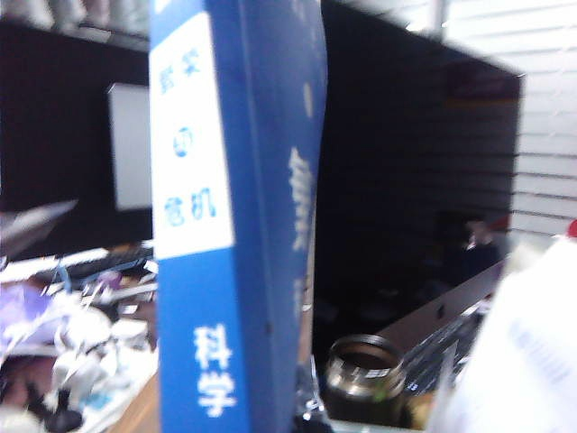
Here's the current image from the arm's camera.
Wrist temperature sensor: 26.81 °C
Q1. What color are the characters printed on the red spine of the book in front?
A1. The spine is blue and white, not red

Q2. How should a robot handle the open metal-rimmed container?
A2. Keep it upright

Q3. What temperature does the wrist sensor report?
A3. 26.81 °C

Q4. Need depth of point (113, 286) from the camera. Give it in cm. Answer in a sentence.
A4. Point (113, 286) sits 89.6 cm from the camera.

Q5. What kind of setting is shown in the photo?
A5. A cluttered indoor workspace

